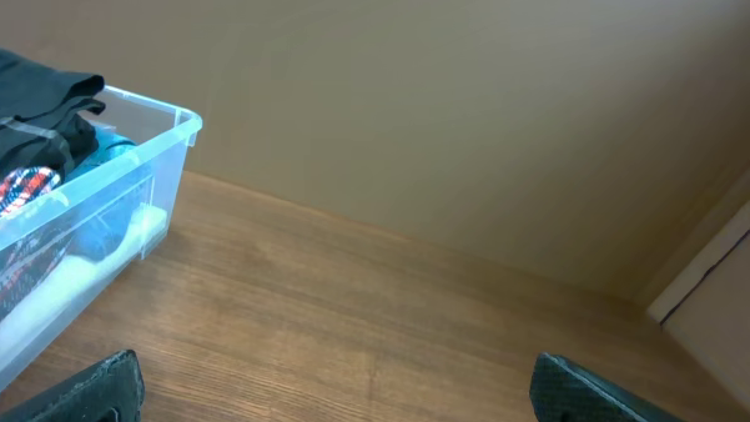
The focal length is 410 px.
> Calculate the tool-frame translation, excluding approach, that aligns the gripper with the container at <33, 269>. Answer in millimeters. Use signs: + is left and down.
+190, +54
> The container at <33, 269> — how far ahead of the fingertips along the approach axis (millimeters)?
135
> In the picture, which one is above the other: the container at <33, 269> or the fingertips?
the container at <33, 269>
